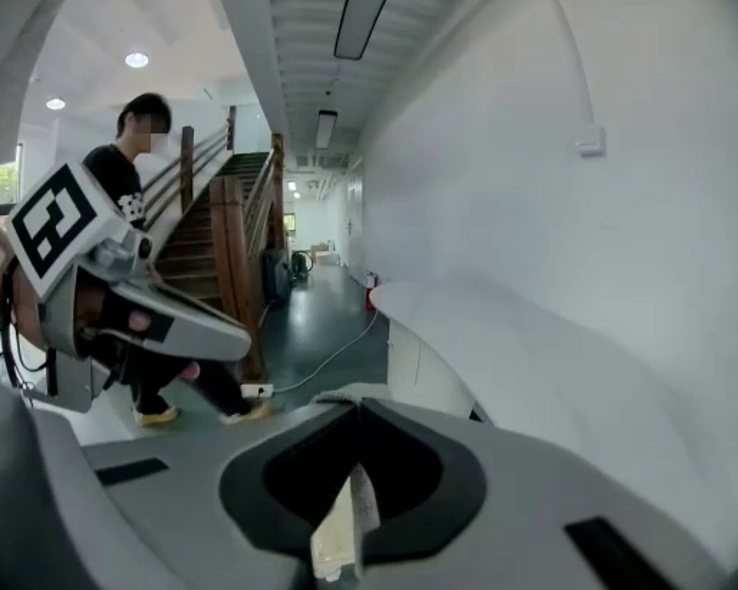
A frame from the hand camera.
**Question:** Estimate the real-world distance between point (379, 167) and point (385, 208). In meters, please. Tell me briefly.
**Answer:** Roughly 0.59 m.

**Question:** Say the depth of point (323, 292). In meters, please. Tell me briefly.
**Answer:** Roughly 3.27 m.

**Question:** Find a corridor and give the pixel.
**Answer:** (313, 277)

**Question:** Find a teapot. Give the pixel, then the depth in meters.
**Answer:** No teapot in view, so I can't say.

